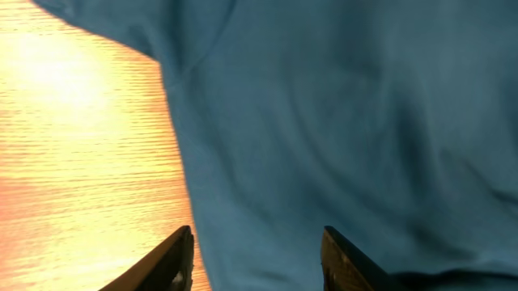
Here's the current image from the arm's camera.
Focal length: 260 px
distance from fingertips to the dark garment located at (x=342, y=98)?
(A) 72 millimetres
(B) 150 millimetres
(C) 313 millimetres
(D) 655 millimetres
(B)
